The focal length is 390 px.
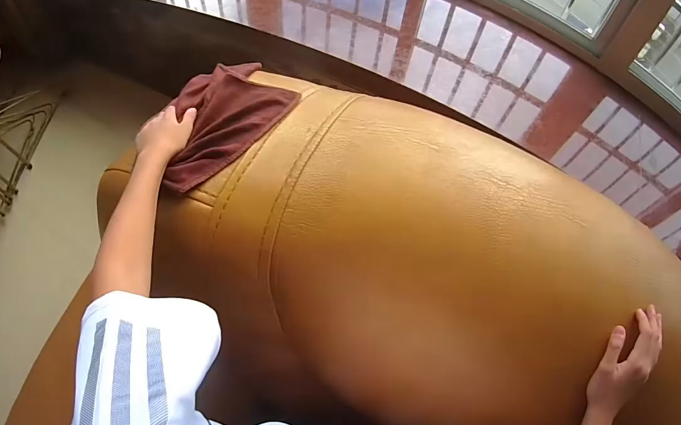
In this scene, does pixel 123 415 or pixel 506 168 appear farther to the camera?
pixel 506 168

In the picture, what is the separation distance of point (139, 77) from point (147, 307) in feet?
5.216

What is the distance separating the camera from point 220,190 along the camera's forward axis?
1.405 ft

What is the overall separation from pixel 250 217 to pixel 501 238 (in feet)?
0.861

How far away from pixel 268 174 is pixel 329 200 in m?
0.080

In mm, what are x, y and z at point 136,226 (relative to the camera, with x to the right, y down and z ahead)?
(-188, 13, 325)

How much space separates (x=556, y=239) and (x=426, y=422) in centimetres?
24.8

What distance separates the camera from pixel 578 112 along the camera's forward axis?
1030 mm

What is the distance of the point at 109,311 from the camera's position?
0.220 m

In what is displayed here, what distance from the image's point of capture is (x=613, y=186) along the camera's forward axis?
148.8cm

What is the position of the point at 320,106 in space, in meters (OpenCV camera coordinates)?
(-0.024, -0.133, 0.475)

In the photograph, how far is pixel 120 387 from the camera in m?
0.162

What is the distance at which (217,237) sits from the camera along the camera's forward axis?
41.4cm

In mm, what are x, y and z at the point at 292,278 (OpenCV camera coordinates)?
(-51, 70, 405)

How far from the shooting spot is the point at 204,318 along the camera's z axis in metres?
0.265

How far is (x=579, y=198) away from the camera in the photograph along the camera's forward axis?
0.387 meters

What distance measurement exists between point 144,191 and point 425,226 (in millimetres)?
286

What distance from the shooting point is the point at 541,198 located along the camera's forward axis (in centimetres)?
38.7

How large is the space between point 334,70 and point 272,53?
0.204 metres

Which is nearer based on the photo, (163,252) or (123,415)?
(123,415)
